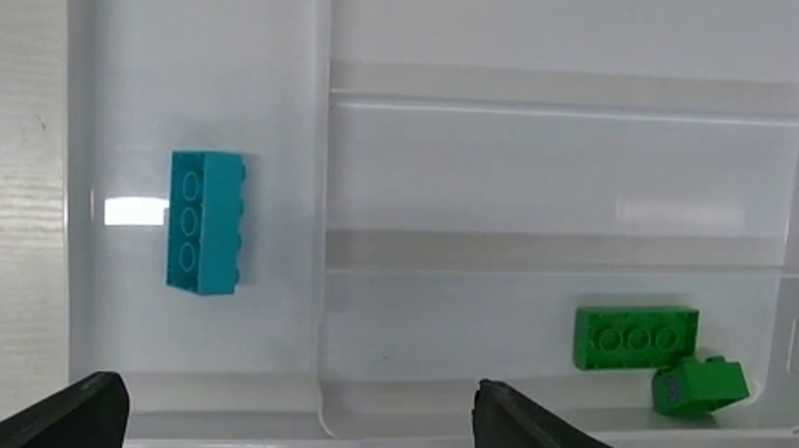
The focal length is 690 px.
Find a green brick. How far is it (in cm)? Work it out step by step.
Location: (618, 335)
Edge pixels: (636, 307), (636, 368)
Size in the image = 368 − 307 = 61 px
Actual size ≈ 3.4 cm
Depth = focal length × actual size ÷ size in the image = 690 × 3.4 ÷ 61 = 38.5 cm
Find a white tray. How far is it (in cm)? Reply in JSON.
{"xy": [508, 108], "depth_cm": 33.9}
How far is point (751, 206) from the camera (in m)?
0.364
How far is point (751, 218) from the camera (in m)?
0.365
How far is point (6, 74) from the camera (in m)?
0.312
